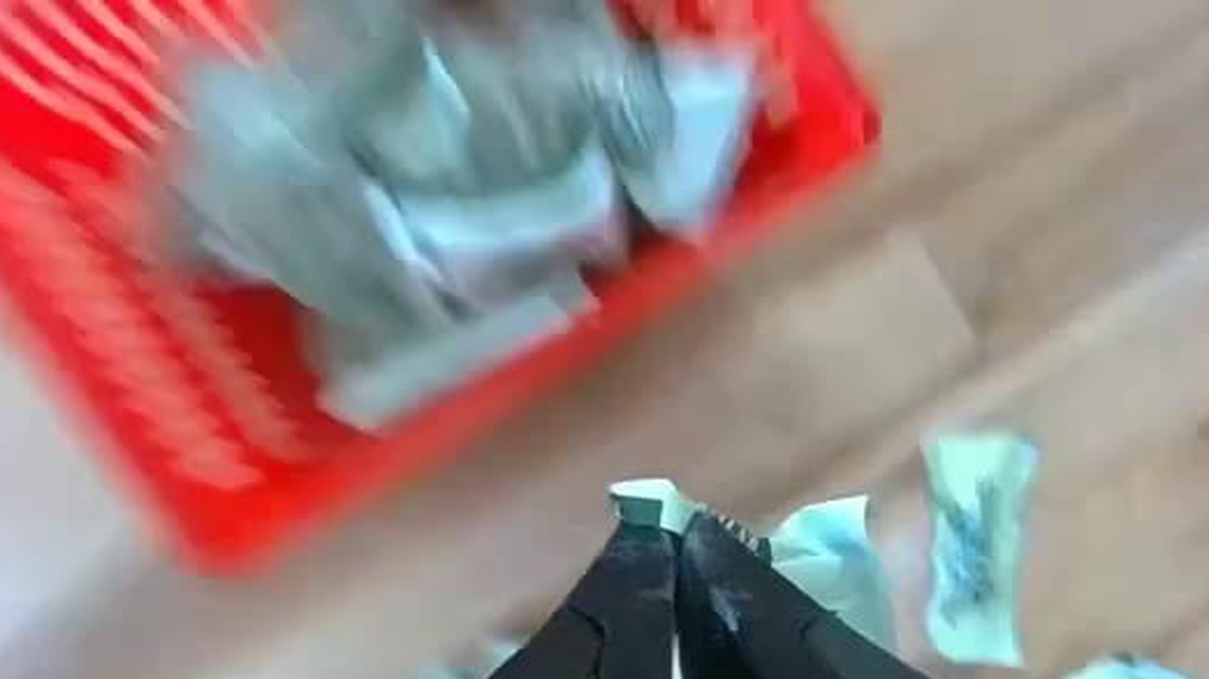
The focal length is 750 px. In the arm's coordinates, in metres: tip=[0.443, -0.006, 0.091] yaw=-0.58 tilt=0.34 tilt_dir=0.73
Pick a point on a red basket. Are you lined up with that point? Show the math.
Red basket: pixel (31, 105)
Going straight down, the gripper lands at: (621, 492)
Gap right in the image ≈ -0.121 m
Gap up in the image ≈ 0.082 m
Image right, in the arm's axes = (cos(yaw), sin(yaw)) = (cos(-0.58), sin(-0.58)) = (0.836, -0.548)
Image up, in the arm's axes = (-sin(yaw), cos(yaw)) = (0.548, 0.836)
Move = gap right · image right + gap up · image up = -0.121 · (0.836, -0.548) + 0.082 · (0.548, 0.836) = (-0.056, 0.135) m
Target = tip + move = (0.443, -0.006) + (-0.056, 0.135) = (0.387, 0.129) m
Distance to move = √((-0.056)² + 0.135²) = 0.146 m
Lined up (within 0.02 m)? 0.146 ≥ 0.02, so no
